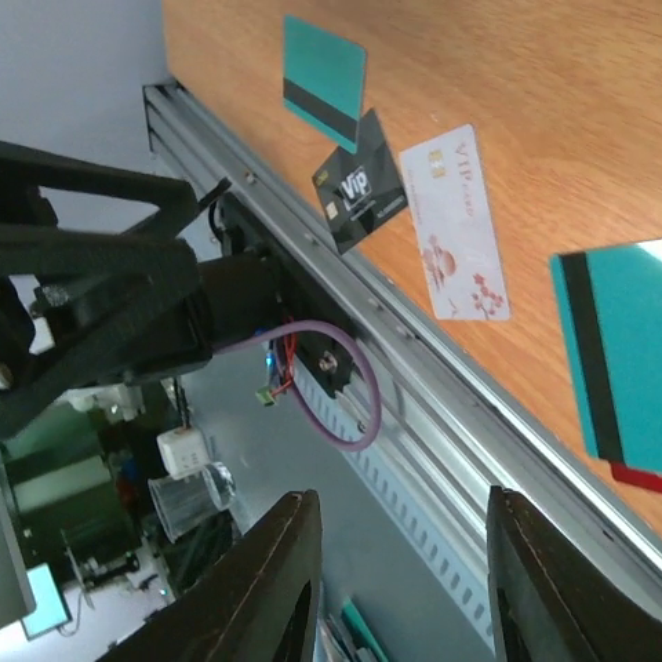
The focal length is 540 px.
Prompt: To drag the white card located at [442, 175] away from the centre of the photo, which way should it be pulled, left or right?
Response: right

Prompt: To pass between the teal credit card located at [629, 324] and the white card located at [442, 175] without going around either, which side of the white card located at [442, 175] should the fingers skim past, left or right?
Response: right

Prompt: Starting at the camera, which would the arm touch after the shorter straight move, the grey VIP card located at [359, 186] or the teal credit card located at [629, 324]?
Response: the teal credit card

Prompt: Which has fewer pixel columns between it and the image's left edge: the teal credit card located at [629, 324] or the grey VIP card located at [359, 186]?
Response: the grey VIP card

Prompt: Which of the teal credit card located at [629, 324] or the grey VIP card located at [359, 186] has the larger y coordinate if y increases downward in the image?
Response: the teal credit card

